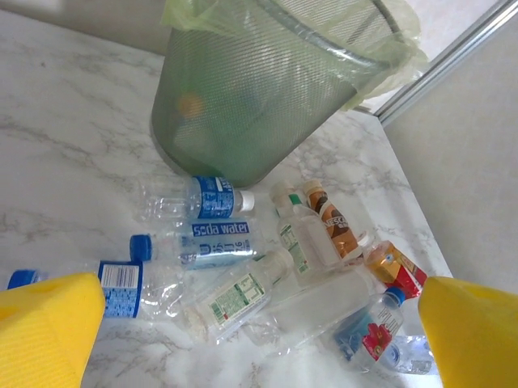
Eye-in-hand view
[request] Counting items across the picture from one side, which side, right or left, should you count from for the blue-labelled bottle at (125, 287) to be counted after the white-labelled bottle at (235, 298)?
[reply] right
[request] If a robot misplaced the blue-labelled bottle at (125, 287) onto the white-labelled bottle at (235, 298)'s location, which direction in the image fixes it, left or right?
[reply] left
